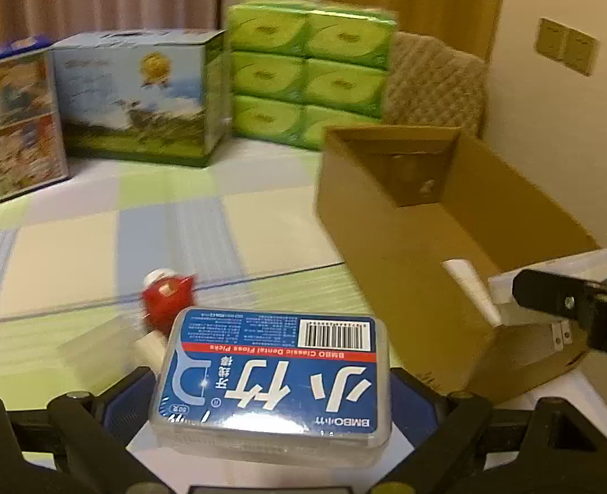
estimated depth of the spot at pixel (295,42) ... 612mm.
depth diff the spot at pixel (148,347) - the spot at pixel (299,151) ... -402mm.
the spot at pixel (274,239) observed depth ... 520mm.
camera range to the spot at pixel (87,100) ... 571mm.
